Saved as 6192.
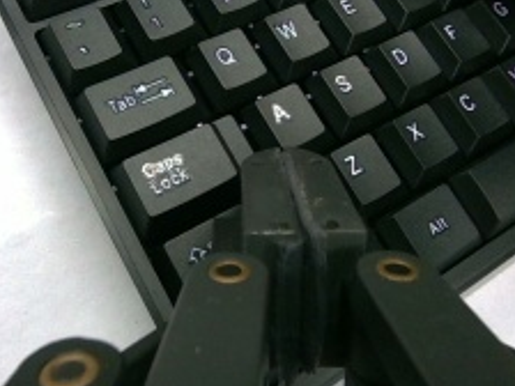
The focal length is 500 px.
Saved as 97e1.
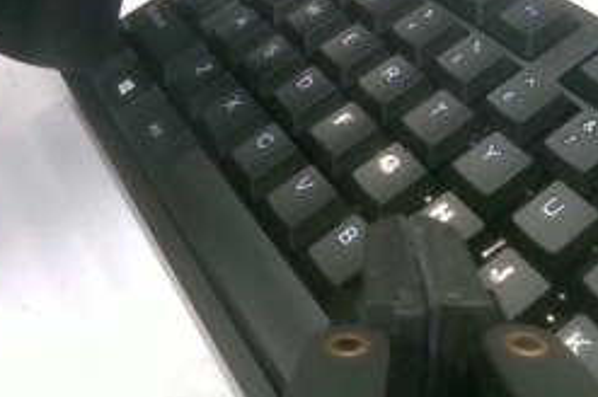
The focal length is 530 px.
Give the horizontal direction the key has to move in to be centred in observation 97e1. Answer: Left
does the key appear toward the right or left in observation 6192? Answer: Left
